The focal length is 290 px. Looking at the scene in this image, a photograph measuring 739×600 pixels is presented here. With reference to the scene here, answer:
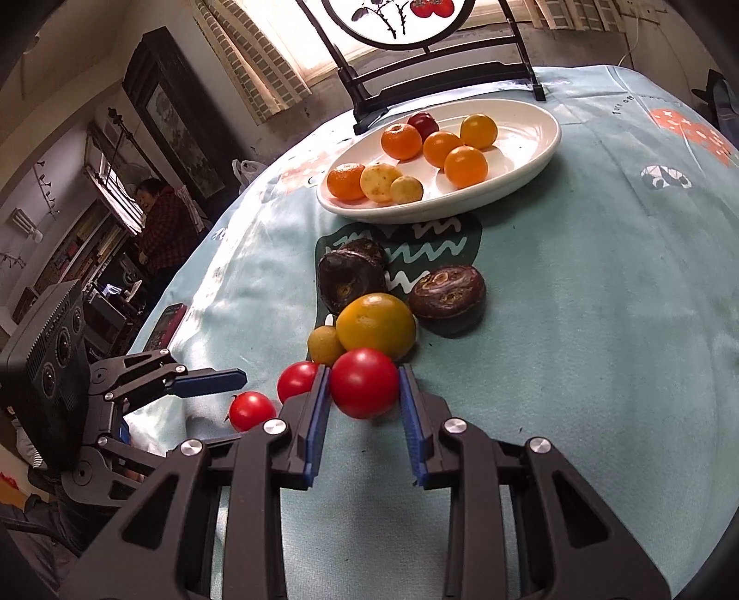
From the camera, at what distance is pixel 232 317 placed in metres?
0.266

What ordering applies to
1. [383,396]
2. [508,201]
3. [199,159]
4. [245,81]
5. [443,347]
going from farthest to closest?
1. [199,159]
2. [245,81]
3. [508,201]
4. [443,347]
5. [383,396]

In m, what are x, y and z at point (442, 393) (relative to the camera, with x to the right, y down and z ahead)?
(0.037, 0.045, 0.130)

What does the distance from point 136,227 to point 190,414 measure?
405.1 centimetres

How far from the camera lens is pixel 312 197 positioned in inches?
13.97

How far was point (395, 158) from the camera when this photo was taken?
29.4 cm

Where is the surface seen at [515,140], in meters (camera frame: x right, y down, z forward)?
(0.153, -0.165, 0.228)

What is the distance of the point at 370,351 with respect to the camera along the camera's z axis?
0.391ft

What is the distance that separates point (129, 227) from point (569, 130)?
4.408 meters

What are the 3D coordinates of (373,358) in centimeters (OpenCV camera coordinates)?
(0.3, 2.3, 11.4)

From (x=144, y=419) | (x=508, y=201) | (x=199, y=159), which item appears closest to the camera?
(x=508, y=201)

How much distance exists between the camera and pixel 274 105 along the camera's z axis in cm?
95.7

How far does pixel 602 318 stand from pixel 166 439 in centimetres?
34.1

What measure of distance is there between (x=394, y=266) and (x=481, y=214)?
0.254 ft

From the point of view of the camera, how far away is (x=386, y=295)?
14.5 centimetres

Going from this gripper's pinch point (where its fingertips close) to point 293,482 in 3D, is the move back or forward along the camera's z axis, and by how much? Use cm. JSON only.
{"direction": "back", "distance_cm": 6.5}

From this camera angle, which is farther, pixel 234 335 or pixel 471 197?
pixel 234 335

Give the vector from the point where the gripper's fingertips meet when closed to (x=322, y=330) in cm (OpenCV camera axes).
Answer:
(-2.7, -2.0, 3.6)

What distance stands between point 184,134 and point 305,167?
1483mm

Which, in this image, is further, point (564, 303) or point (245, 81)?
point (245, 81)

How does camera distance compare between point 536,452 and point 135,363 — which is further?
point 135,363

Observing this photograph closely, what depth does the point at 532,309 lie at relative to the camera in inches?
5.14

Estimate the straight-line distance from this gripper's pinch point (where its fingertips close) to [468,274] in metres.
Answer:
0.074

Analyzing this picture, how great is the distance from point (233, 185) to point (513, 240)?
169.0 centimetres

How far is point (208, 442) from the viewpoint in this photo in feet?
0.231

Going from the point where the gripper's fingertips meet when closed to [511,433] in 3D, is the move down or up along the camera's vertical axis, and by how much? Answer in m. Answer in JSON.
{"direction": "down", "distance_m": 0.020}

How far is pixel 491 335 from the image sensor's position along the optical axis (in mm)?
135
